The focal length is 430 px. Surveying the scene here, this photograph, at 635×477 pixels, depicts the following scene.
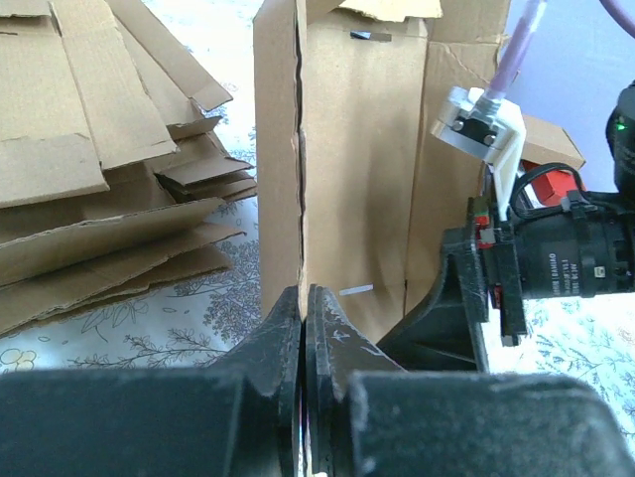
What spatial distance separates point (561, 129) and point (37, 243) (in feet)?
2.333

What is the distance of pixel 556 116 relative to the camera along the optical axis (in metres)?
0.706

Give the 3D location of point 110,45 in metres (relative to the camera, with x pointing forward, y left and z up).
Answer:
(0.354, 0.173, 0.161)

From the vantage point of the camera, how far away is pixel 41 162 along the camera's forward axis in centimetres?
22.8

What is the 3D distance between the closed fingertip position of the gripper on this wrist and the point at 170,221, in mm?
130

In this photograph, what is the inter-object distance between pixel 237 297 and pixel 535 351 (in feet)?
0.954

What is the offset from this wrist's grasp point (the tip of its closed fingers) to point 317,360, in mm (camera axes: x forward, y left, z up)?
(-67, -2, -3)

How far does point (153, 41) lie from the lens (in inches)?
15.55

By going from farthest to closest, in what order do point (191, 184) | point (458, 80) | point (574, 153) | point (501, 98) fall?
1. point (574, 153)
2. point (191, 184)
3. point (458, 80)
4. point (501, 98)

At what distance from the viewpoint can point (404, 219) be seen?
31.9cm

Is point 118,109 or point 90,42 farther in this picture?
point 90,42

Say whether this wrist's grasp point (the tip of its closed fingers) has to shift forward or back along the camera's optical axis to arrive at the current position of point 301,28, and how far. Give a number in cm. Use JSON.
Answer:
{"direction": "back", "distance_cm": 3.3}

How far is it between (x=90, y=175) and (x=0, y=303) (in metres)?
0.078

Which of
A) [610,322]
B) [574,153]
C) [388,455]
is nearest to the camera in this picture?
[388,455]

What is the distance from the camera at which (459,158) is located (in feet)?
0.954

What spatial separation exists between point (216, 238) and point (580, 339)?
0.401 metres

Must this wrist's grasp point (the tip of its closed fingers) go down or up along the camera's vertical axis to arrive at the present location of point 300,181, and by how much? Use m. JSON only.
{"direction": "up", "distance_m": 0.036}

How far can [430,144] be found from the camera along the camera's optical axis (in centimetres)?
29.9

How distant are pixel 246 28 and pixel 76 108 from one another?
33.3 centimetres

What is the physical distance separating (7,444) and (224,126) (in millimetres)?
420

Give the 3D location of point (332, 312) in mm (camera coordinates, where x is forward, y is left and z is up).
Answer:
(111, -4, -19)

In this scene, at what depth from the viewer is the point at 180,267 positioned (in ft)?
0.867

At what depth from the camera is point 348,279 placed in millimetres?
310

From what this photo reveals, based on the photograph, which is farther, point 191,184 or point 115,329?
point 191,184

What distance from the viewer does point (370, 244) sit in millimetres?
313

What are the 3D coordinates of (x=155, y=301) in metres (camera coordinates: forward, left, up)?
(0.283, 0.108, -0.042)
